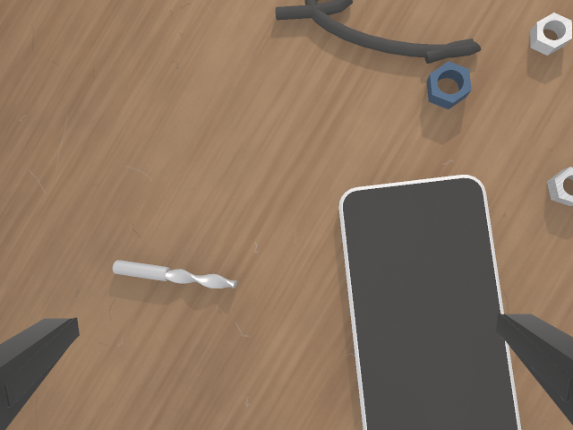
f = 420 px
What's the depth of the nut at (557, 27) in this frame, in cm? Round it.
21
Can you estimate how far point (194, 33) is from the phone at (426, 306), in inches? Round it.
8
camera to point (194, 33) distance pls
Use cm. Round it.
25
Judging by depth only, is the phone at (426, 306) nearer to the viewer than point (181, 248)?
Yes.
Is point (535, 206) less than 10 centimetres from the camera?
No.
